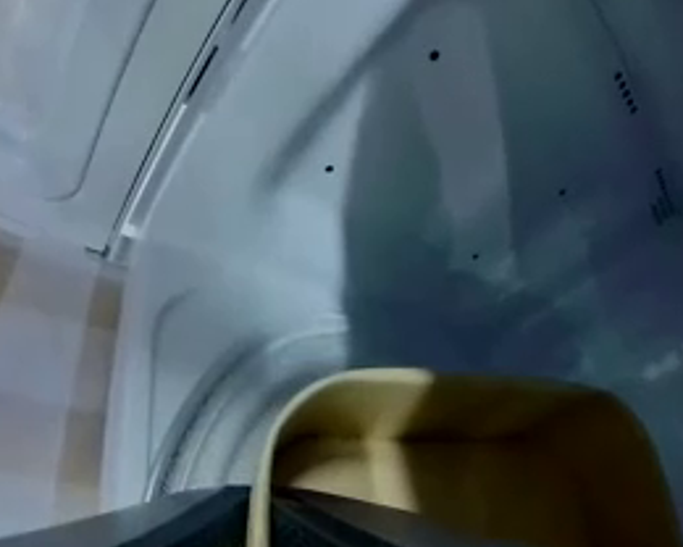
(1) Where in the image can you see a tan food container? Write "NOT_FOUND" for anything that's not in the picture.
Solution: (x=487, y=469)
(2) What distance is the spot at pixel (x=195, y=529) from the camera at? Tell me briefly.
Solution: About 74 mm.
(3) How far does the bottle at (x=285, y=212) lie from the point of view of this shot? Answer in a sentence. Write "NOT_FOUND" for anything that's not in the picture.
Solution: NOT_FOUND
